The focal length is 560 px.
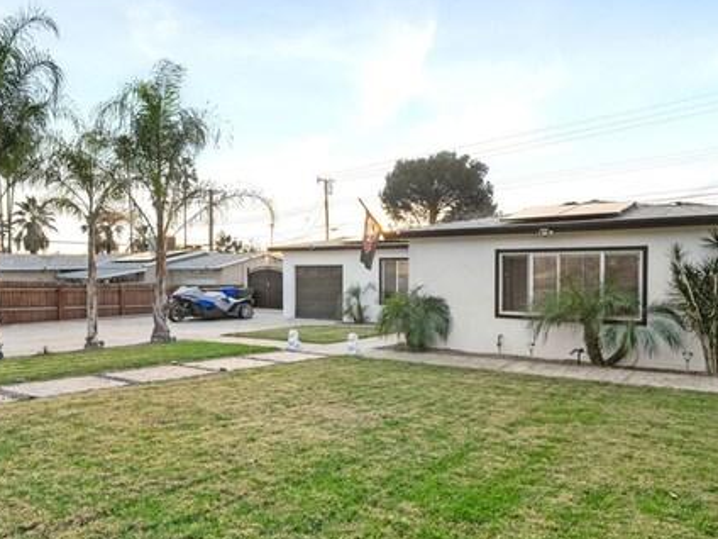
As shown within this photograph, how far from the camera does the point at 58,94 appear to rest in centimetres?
1058

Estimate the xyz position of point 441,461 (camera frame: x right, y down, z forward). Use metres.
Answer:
(0.65, 1.55, 4.61)

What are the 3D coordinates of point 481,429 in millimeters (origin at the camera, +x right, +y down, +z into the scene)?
(1196, 1590, 5703)

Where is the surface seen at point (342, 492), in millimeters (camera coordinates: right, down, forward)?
(-119, 1536, 3856)

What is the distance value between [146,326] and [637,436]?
16338mm

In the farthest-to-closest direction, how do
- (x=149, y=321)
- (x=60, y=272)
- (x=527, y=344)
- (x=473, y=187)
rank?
(x=473, y=187), (x=60, y=272), (x=149, y=321), (x=527, y=344)

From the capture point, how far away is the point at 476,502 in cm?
376

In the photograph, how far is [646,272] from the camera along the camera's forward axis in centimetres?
996

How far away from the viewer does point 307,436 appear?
5236mm

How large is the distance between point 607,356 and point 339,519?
804cm

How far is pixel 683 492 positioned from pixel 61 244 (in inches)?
1970

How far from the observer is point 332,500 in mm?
3691

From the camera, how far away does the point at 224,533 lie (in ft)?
10.4

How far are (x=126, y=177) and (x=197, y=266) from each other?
15967 mm

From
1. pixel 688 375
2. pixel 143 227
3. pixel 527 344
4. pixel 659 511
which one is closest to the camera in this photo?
pixel 659 511

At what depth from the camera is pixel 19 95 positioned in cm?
1004

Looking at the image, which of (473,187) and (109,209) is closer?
(109,209)

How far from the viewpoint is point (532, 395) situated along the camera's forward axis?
24.7 ft

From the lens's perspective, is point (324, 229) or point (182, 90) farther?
point (324, 229)

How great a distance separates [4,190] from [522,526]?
11172 millimetres

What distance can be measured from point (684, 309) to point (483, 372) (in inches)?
129

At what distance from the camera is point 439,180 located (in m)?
35.9

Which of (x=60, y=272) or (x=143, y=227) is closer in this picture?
(x=143, y=227)
